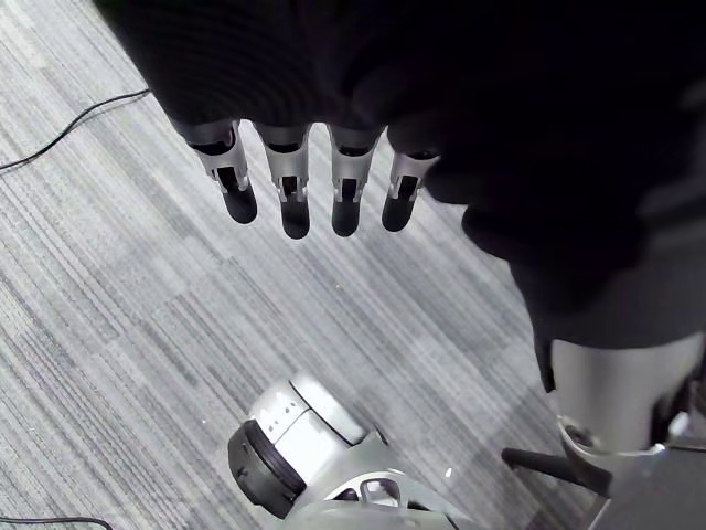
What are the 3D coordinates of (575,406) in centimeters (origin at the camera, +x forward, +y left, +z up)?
(10.9, -7.0, -4.3)

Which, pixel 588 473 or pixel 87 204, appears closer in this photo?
pixel 588 473

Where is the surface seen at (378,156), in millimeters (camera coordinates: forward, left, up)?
(692, -33, 248)

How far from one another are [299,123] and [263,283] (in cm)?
55.0

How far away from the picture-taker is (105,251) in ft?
1.931

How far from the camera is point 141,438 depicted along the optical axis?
0.531 meters

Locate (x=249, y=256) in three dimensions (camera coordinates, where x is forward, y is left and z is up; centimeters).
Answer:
(61.2, 20.9, 3.4)

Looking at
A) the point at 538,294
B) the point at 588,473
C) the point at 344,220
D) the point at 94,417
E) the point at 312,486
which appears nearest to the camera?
the point at 538,294

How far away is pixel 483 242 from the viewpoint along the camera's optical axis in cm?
7.5

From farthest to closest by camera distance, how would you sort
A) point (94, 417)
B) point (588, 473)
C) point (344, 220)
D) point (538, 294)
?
point (94, 417) > point (344, 220) > point (588, 473) > point (538, 294)

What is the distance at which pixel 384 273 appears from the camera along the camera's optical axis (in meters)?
0.643

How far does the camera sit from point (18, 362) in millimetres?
537

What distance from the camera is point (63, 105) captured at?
0.623 meters

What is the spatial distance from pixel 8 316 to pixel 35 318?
0.149 feet

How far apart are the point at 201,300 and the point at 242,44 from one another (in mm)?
599

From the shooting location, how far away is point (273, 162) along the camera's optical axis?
0.134 m

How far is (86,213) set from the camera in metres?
0.598

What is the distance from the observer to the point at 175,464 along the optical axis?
20.78 inches

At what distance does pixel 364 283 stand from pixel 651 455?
0.534m

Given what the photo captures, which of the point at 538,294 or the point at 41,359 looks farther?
the point at 41,359

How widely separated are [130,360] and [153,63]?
2.064 ft

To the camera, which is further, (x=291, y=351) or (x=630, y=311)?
(x=291, y=351)

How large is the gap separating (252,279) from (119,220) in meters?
0.262
